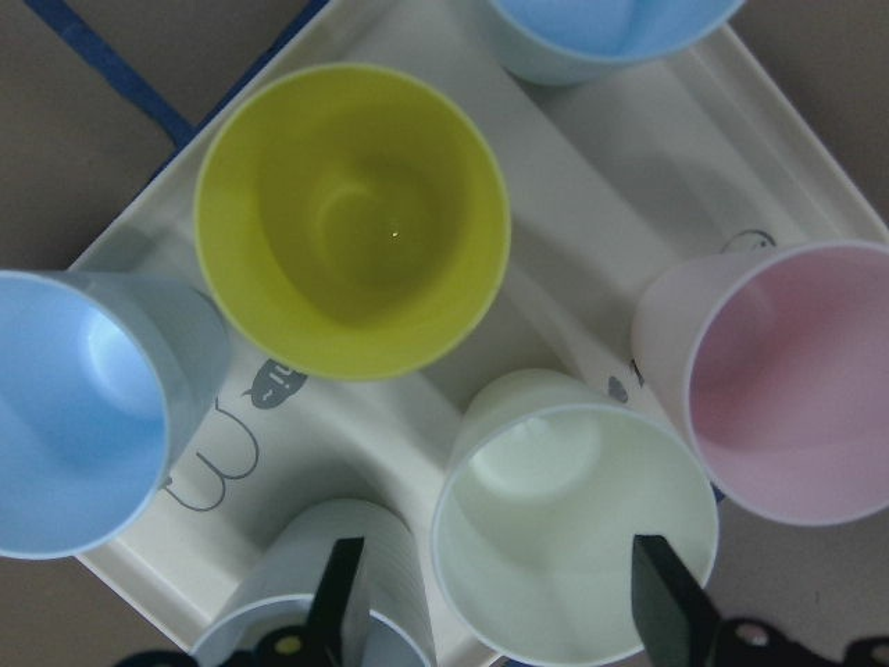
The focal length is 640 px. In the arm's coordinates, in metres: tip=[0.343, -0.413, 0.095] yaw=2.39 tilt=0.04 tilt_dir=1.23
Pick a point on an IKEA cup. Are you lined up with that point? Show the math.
IKEA cup: at (560, 473)
Going straight down, the gripper lands at: (478, 448)
Gap right in the image ~ 0.031 m
Gap up in the image ~ -0.010 m
Image right, in the arm's axes = (cos(yaw), sin(yaw)) = (cos(2.39), sin(2.39)) = (-0.731, 0.683)
Image up, in the arm's axes = (-sin(yaw), cos(yaw)) = (-0.683, -0.731)
Move = gap right * image right + gap up * image up = 0.031 * (-0.731, 0.683) + (-0.010) * (-0.683, -0.731) = (-0.016, 0.028) m
New position = tip + move = (0.343, -0.413) + (-0.016, 0.028) = (0.327, -0.385) m
Length of the move = sqrt((-0.016)**2 + 0.028**2) = 0.032 m
Lined up (within 0.02 m)? 0.032 >= 0.02, so no
